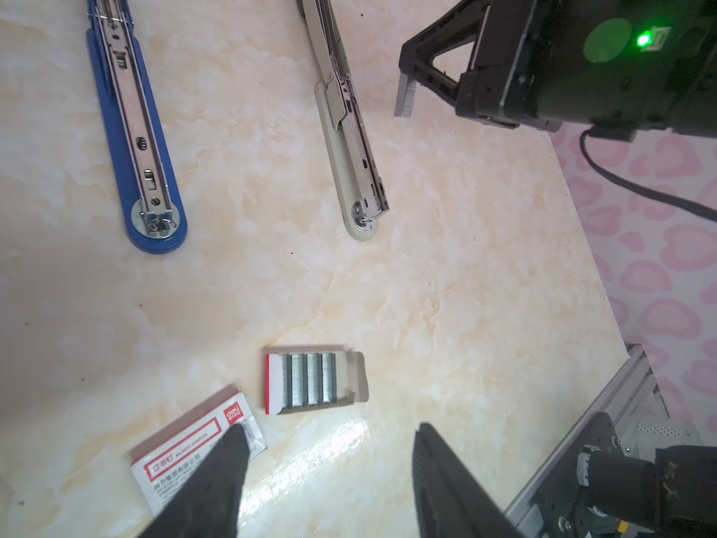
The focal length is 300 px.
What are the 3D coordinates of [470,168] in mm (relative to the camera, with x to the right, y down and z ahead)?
(149, -128, 425)

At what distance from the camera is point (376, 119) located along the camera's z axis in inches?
13.53

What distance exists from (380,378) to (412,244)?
13.6cm

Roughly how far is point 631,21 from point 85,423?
1.044 feet

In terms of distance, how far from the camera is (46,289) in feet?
0.51

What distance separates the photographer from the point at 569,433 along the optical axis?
1.383 feet

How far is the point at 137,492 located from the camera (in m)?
0.16

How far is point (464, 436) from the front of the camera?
0.32 metres

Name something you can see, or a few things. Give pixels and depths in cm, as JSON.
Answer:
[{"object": "short grey staple strip", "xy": [404, 95], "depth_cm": 24.0}, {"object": "white box", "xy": [189, 452], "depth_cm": 17.1}]

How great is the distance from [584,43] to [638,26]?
0.02 m

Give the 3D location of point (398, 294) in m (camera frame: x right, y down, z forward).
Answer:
(0.037, 0.024, 0.305)

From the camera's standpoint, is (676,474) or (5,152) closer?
(5,152)

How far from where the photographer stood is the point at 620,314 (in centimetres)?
62.7

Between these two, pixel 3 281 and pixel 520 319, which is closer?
pixel 3 281

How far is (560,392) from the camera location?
429mm

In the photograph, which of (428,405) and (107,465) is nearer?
(107,465)

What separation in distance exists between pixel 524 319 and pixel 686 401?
0.42 meters

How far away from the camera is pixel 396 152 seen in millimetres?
351
